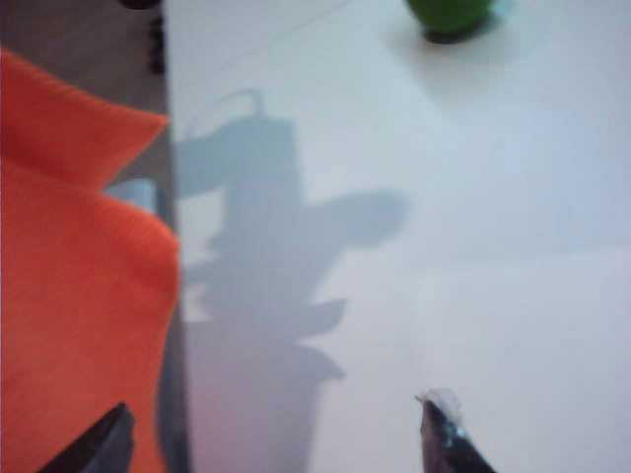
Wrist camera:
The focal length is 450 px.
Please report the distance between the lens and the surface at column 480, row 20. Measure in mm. 380 millimeters
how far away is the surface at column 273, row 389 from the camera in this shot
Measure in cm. 25.1 centimeters
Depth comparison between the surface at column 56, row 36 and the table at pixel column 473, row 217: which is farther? the surface at column 56, row 36
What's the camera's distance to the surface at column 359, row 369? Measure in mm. 240 millimeters
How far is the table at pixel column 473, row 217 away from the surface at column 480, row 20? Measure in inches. 8.1 inches
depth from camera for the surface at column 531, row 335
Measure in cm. 21.9 centimeters
